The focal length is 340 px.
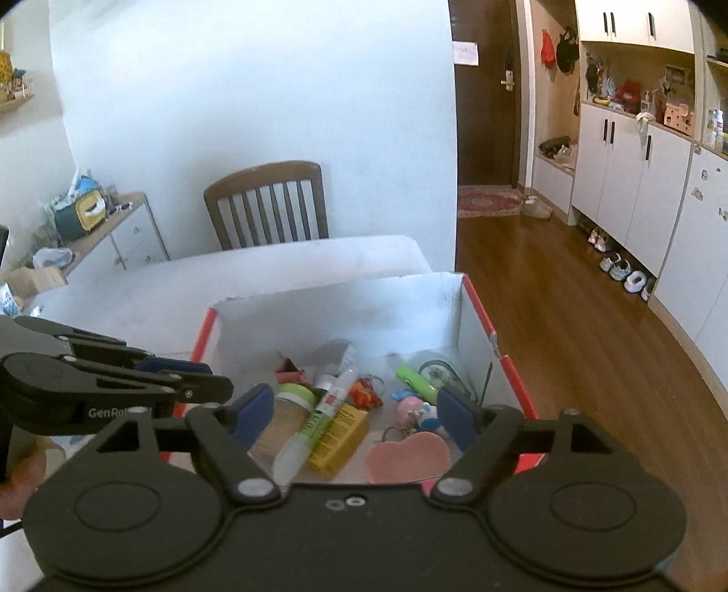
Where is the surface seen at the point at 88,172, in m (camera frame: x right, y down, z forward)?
(-1.205, -0.628, 1.059)

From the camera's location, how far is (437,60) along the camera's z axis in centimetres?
93.9

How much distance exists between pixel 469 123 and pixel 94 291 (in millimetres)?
2791

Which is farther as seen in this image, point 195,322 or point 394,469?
point 195,322

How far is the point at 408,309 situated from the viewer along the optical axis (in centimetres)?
37.2

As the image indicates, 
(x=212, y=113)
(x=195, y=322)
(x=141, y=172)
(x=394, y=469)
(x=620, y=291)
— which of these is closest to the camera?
(x=394, y=469)

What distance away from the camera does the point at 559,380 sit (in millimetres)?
1201

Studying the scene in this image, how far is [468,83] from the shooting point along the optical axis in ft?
7.128

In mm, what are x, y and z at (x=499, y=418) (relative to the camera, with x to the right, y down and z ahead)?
(39, 29, 85)

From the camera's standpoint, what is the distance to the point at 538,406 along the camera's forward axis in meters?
1.137

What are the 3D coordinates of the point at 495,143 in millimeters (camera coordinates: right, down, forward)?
(1196, -1463, 2491)

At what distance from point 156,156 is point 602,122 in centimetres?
241.8

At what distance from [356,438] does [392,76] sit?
1170 millimetres

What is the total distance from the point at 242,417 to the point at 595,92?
2606 mm

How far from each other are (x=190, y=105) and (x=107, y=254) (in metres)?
0.626

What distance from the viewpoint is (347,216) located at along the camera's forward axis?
1.328 metres

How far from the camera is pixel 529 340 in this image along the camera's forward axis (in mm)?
1400

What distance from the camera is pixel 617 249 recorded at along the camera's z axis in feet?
5.617

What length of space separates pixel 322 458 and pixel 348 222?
117.5cm

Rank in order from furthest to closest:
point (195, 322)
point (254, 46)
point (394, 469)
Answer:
1. point (254, 46)
2. point (195, 322)
3. point (394, 469)

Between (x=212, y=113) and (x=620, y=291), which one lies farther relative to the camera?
(x=620, y=291)

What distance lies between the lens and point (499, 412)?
0.299 ft
